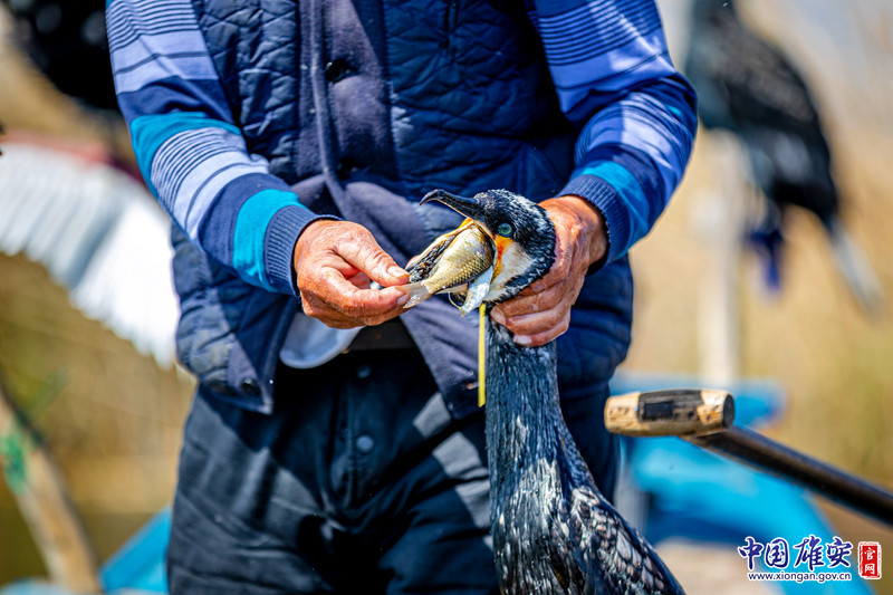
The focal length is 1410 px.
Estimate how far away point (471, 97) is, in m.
1.284
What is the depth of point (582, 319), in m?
1.306
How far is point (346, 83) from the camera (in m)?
1.273
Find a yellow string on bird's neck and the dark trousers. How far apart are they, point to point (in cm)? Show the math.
Yellow string on bird's neck: pixel (482, 358), depth ≈ 122.2 cm
Dark trousers: pixel (345, 487), depth ≈ 130.2 cm
Gap across the image ≈ 17.4 cm
Depth gap = 130.2 - 122.2 = 8.0 cm
Total distance = sqrt(gap across the image^2 + depth gap^2) = sqrt(17.4^2 + 8.0^2) = 19.2 cm
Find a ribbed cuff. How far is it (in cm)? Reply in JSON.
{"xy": [606, 210], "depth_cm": 119.5}
